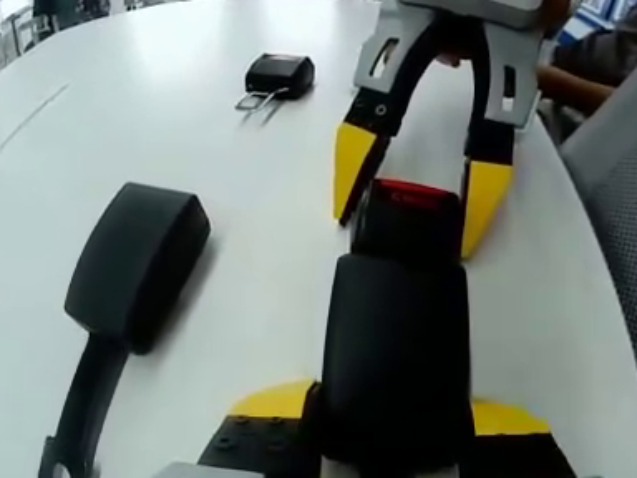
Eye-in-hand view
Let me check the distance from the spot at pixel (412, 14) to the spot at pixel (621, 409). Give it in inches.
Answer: 9.3 in
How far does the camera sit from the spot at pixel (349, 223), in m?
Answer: 0.182 m
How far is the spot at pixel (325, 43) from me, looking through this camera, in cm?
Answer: 36.3 cm
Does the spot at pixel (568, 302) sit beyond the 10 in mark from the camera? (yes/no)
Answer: no
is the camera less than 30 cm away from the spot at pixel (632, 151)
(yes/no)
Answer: yes
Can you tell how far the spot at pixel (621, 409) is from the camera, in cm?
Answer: 10.6 cm
